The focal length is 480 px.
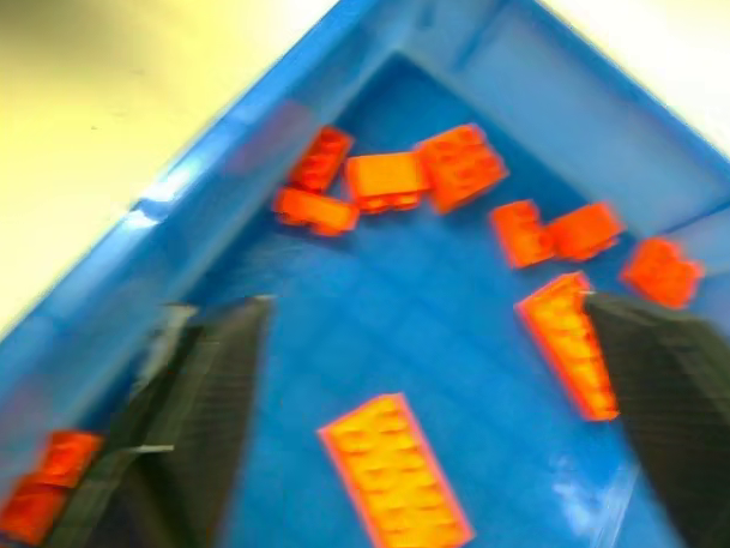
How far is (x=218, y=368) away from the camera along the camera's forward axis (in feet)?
0.227

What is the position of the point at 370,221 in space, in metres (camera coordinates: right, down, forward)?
(0.003, -0.024, 0.214)

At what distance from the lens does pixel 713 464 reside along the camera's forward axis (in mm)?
64

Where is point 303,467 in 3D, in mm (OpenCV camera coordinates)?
(-22, 70, 170)

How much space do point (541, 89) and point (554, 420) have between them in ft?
0.511

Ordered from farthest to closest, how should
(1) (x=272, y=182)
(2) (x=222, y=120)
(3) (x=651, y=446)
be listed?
(1) (x=272, y=182) → (2) (x=222, y=120) → (3) (x=651, y=446)

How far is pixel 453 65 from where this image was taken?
23.8 cm

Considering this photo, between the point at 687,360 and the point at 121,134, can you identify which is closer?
the point at 687,360

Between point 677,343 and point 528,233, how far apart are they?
168 millimetres

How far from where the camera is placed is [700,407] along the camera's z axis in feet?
0.214

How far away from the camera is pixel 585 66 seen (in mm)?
215

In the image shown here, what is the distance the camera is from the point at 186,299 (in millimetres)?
172

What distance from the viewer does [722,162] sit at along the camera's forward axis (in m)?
0.220

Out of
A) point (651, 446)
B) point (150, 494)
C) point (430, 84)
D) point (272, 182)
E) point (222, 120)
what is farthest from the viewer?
point (430, 84)

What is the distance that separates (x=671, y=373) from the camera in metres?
0.071

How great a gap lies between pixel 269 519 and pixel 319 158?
14.1cm

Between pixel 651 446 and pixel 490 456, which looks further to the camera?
pixel 490 456

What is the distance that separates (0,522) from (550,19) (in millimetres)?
266

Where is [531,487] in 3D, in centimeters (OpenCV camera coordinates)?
(7.0, 9.0, 19.9)

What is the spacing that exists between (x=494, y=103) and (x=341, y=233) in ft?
0.362

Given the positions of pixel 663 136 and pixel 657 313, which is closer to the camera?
pixel 657 313

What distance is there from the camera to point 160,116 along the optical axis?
0.205m

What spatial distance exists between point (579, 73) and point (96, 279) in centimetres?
21.5
